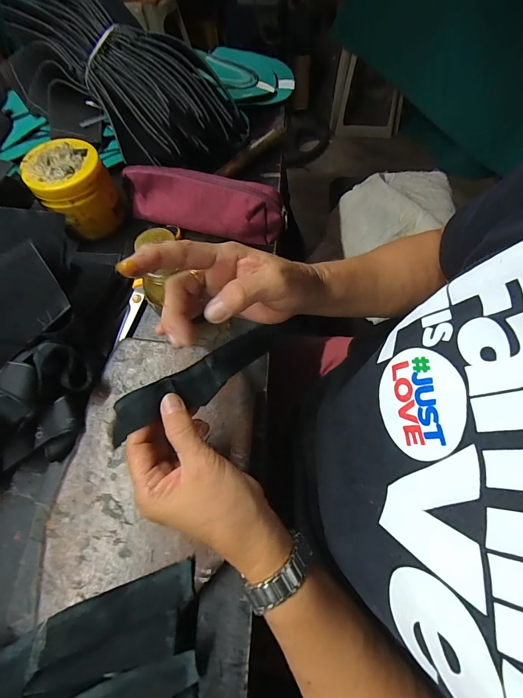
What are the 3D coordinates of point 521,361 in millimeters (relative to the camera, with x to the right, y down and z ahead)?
(132, 5, 168)

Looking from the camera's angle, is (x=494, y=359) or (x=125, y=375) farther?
(x=125, y=375)

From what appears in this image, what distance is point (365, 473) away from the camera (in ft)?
0.817

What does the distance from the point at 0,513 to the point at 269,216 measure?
1.398 feet

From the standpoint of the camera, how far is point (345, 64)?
51.20 inches

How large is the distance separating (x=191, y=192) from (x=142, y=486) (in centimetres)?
34.2

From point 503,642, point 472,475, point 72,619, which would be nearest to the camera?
point 503,642

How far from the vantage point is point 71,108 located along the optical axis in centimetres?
49.7

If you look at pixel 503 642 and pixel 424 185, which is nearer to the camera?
pixel 503 642

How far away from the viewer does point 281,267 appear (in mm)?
248

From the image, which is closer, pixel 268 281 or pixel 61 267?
pixel 268 281

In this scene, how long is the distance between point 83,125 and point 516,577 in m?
0.696

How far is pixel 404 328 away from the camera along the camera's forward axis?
0.243 metres

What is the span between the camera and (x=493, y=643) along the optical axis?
5.87 inches

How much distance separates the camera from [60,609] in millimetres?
280

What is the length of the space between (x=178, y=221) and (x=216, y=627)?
0.435 metres

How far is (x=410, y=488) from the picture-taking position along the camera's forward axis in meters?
0.210

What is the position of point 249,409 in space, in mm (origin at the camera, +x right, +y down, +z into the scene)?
(-12, 59, 340)

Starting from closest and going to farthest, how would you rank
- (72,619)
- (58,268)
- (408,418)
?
(408,418) → (72,619) → (58,268)

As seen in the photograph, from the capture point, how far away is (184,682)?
268 mm

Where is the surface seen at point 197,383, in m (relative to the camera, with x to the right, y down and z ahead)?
(-0.052, 0.026, 0.271)

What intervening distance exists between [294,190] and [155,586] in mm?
1482

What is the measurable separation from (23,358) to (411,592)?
0.369 metres
